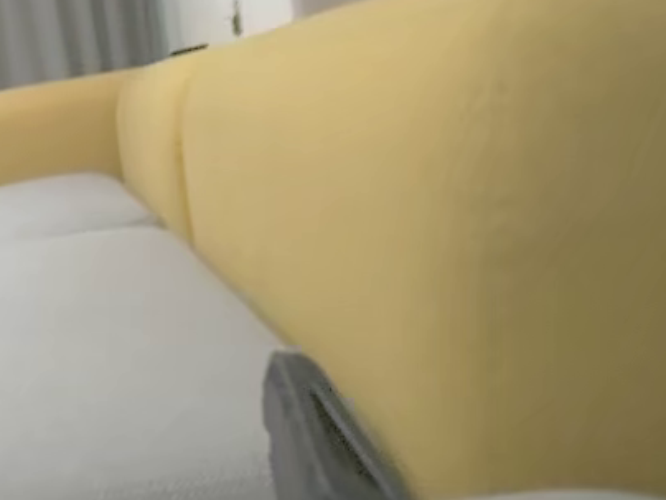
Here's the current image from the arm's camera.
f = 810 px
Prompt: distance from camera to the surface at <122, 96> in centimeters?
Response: 253.3 centimetres.

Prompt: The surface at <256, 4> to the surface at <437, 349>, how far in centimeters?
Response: 166.0 centimetres.

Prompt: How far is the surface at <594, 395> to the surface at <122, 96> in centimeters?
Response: 216.5 centimetres.

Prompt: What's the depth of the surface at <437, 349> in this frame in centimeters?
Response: 64.0 centimetres.

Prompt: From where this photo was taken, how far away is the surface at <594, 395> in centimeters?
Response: 62.0 centimetres.

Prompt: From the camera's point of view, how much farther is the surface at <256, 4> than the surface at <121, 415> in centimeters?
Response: 145.6 centimetres.

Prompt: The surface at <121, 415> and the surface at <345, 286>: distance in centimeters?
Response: 24.0 centimetres.

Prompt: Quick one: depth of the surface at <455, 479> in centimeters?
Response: 65.1 centimetres.

